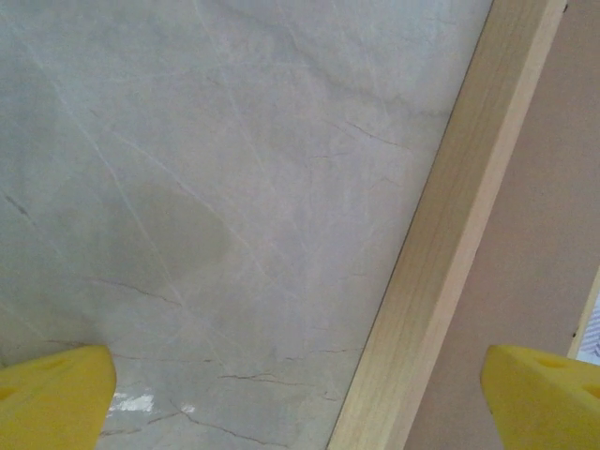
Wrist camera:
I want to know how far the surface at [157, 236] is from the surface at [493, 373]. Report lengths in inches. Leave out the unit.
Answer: 3.6
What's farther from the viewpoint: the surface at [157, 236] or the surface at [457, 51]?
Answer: surface at [457, 51]
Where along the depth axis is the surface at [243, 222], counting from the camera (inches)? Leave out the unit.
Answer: 4.4
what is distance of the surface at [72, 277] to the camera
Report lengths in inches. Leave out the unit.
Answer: 3.4
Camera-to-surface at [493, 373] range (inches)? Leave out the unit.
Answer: 3.5
